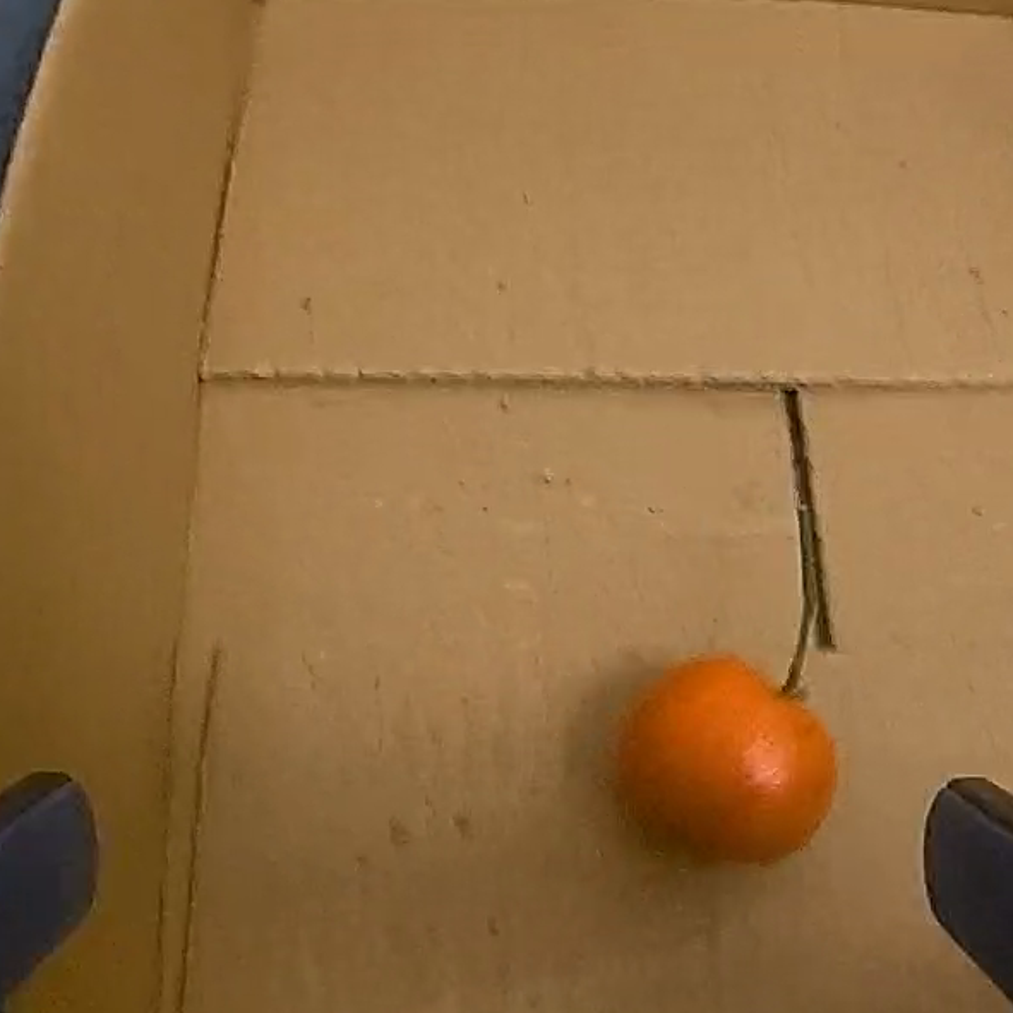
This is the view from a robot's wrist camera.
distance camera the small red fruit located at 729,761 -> 22.5 cm
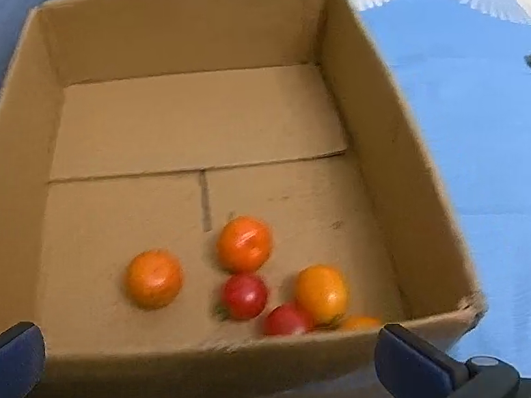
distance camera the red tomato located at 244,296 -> 33.2 cm
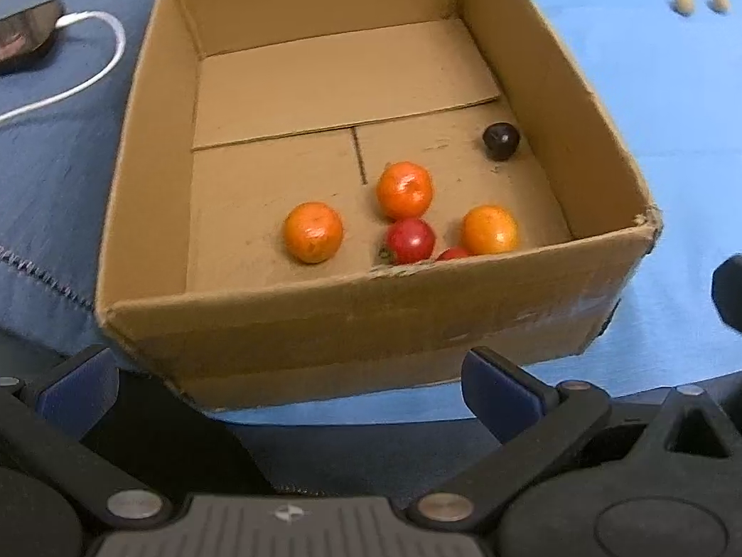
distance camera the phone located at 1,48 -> 34.4 cm
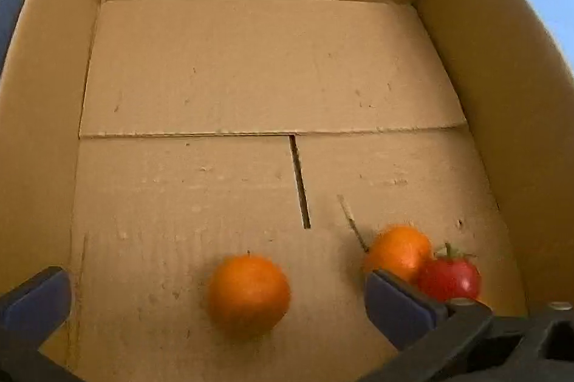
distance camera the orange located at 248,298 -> 20.1 cm
